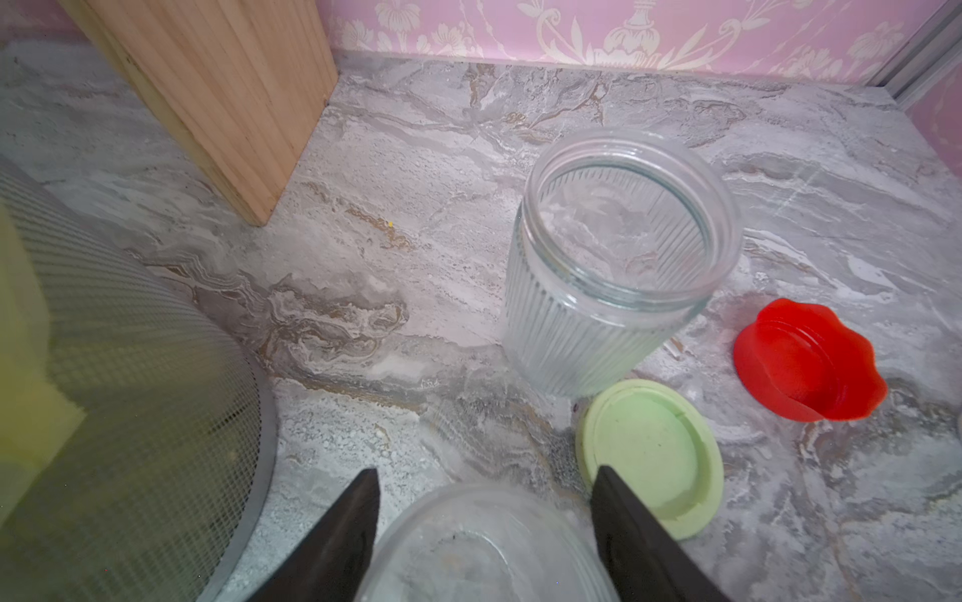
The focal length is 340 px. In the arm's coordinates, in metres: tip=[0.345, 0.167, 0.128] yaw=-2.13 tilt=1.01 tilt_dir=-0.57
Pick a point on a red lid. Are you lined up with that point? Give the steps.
Red lid: pixel (803, 360)
Going straight down, the gripper lands at: (480, 502)
Offset right in the image ≈ 0.220 m
Offset up in the image ≈ 0.080 m
Image right, in the arm's axes = (cos(yaw), sin(yaw)) = (cos(-2.13), sin(-2.13)) = (-0.531, -0.848)
Image up, in the arm's axes = (-sin(yaw), cos(yaw)) = (0.848, -0.531)
Move = offset right * image right + offset up * image up = 0.220 * (-0.531, -0.848) + 0.080 * (0.848, -0.531) = (-0.049, -0.229) m
Goal = tip + move = (0.345, 0.167) + (-0.049, -0.229) = (0.296, -0.062) m
Length of the move = sqrt((-0.049)^2 + (-0.229)^2) = 0.234 m
Lined up (within 0.02 m)? 0.234 >= 0.02, so no
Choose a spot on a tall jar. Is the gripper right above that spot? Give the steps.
Tall jar: pixel (592, 264)
Going straight down, the gripper lands at: (480, 502)
Offset right in the image ≈ 0.036 m
Offset up in the image ≈ 0.061 m
Image right, in the arm's axes = (cos(yaw), sin(yaw)) = (cos(-2.13), sin(-2.13)) = (-0.531, -0.848)
Image up, in the arm's axes = (-sin(yaw), cos(yaw)) = (0.848, -0.531)
Move = offset right * image right + offset up * image up = 0.036 * (-0.531, -0.848) + 0.061 * (0.848, -0.531) = (0.033, -0.063) m
Goal = tip + move = (0.345, 0.167) + (0.033, -0.063) = (0.378, 0.104) m
Length of the move = sqrt(0.033^2 + (-0.063)^2) = 0.071 m
Lined up (within 0.02 m)? 0.071 >= 0.02, so no
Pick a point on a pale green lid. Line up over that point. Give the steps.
Pale green lid: pixel (643, 431)
Going straight down, the gripper lands at: (480, 502)
Offset right in the image ≈ 0.099 m
Offset up in the image ≈ 0.036 m
Image right, in the arm's axes = (cos(yaw), sin(yaw)) = (cos(-2.13), sin(-2.13)) = (-0.531, -0.848)
Image up, in the arm's axes = (-sin(yaw), cos(yaw)) = (0.848, -0.531)
Move = offset right * image right + offset up * image up = 0.099 * (-0.531, -0.848) + 0.036 * (0.848, -0.531) = (-0.022, -0.103) m
Goal = tip + move = (0.345, 0.167) + (-0.022, -0.103) = (0.323, 0.064) m
Length of the move = sqrt((-0.022)^2 + (-0.103)^2) = 0.105 m
Lined up already (within 0.02 m)? 0.105 >= 0.02, so no
